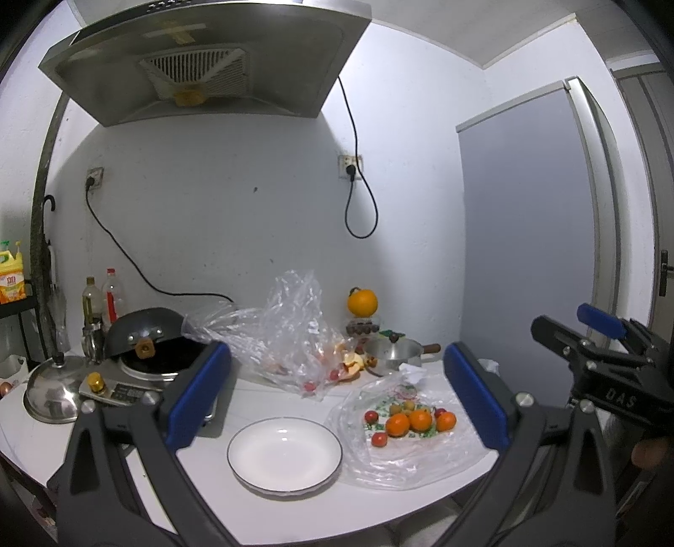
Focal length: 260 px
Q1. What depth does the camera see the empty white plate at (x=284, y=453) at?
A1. ~34.0 cm

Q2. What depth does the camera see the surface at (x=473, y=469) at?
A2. ~27.1 cm

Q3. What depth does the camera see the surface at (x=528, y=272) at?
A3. ~57.8 cm

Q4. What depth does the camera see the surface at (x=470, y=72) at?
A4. ~106.5 cm

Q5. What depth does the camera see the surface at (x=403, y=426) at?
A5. ~38.7 cm

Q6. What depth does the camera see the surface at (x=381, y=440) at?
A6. ~36.7 cm

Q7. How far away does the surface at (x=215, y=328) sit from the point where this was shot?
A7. ~61.2 cm

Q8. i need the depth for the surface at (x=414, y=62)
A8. ~95.2 cm

